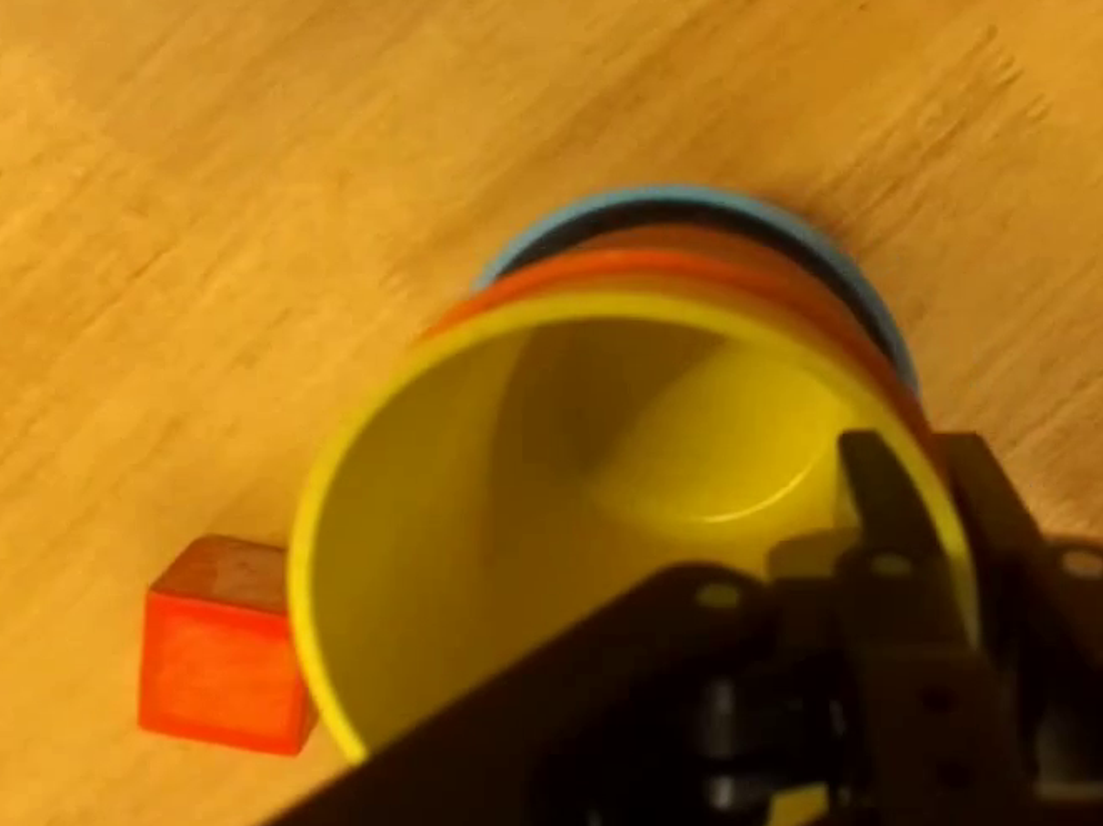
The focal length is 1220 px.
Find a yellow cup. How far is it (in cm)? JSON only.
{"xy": [589, 444], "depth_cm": 23.3}
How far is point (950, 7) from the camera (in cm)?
25.2
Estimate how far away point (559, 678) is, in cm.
10.7
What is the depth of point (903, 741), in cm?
9.2
